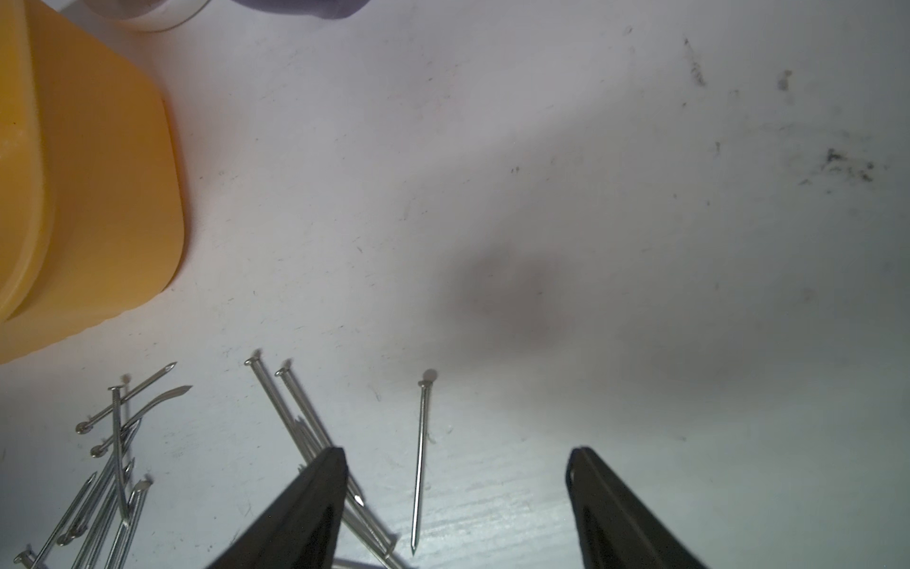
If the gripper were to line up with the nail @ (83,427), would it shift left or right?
Left
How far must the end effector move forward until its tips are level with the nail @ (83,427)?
Approximately 7 centimetres
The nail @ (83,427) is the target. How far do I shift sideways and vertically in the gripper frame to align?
23 centimetres left, 7 centimetres down
